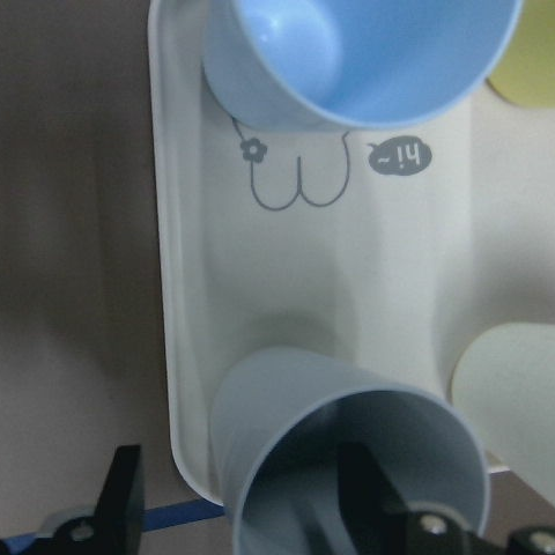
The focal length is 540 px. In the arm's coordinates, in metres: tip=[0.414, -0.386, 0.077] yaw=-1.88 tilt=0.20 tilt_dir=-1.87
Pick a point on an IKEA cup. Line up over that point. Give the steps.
IKEA cup: at (289, 64)
Going straight down, the gripper lands at: (239, 470)
Gap right in the image ≈ 0.038 m
Gap up in the image ≈ 0.134 m
Image right, in the arm's axes = (cos(yaw), sin(yaw)) = (cos(-1.88), sin(-1.88)) = (-0.304, -0.953)
Image up, in the arm's axes = (-sin(yaw), cos(yaw)) = (0.953, -0.304)
Move = gap right × image right + gap up × image up = 0.038 × (-0.304, -0.953) + 0.134 × (0.953, -0.304) = (0.116, -0.077) m
Goal = tip + move = (0.414, -0.386) + (0.116, -0.077) = (0.530, -0.463) m
Length of the move = √(0.116² + (-0.077)²) = 0.139 m
Lined up before the move (within 0.02 m)? 0.139 ≥ 0.02, so no
